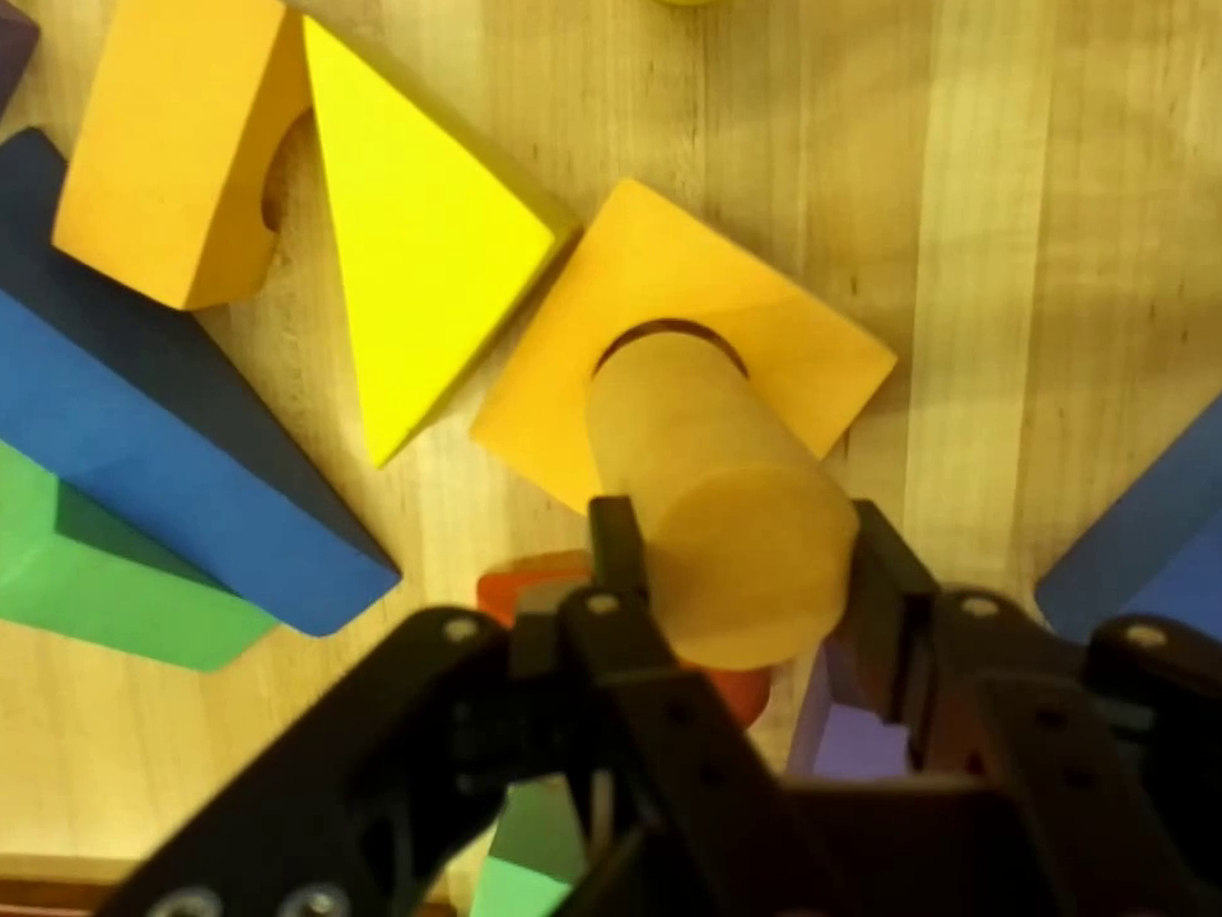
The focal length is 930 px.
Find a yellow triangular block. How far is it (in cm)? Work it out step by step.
Pixel: (429, 242)
Edges: (335, 242), (540, 210)
Size in pixels = √((540 - 335)² + (242 - 210)²) = 207 px
Physical size ≈ 4.9 cm
Depth = focal length · physical size / size in pixels = 930 · 4.9 / 207 = 22.0 cm
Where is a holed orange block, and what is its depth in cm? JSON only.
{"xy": [770, 336], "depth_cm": 21.5}
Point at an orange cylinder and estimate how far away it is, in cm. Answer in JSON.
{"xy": [721, 490], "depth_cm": 14.6}
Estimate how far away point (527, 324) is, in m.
0.249
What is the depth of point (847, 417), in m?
0.215
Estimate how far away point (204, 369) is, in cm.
25.7
